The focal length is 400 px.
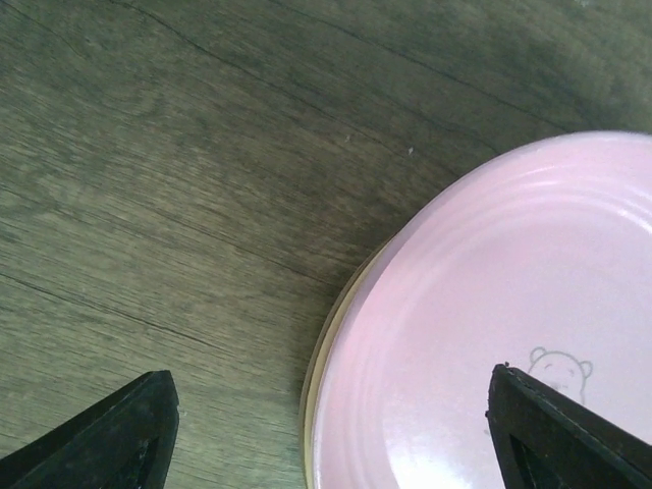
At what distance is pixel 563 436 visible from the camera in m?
0.065

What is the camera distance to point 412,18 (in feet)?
0.608

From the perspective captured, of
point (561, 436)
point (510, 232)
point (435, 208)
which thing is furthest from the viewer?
point (510, 232)

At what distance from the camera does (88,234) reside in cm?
16.3

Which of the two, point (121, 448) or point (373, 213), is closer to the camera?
point (121, 448)

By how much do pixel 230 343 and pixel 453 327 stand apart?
94 millimetres

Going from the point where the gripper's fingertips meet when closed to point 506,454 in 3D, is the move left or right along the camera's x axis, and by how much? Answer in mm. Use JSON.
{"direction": "right", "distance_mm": 38}

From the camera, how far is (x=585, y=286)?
155 millimetres

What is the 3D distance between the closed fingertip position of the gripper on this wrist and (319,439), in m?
0.032

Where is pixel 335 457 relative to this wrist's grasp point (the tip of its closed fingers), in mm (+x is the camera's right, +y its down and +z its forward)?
(1, 33, 33)

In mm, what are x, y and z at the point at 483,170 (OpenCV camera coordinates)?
(46, -23, 120)

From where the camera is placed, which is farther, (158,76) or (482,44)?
(482,44)

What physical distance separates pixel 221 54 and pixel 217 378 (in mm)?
140

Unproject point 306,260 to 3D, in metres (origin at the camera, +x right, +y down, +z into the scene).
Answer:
(-0.011, 0.005, 0.179)

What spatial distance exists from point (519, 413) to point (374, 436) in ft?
0.250

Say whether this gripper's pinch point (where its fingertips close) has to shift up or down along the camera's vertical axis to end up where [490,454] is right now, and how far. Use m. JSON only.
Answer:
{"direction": "down", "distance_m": 0.047}

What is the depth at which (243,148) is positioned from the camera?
0.568ft

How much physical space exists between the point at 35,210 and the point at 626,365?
0.250 meters

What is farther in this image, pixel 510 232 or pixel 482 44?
pixel 482 44

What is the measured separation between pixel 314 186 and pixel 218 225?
0.148 ft

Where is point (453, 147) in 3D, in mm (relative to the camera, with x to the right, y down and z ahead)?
(59, -48, 191)

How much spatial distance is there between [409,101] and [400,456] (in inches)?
5.97

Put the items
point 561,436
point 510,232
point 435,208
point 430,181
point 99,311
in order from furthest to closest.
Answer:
point 430,181 > point 99,311 > point 510,232 > point 435,208 > point 561,436

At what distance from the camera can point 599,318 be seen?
158mm

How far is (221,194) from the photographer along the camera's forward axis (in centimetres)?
17.2

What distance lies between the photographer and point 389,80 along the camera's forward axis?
184mm

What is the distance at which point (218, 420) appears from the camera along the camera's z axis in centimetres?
17.4
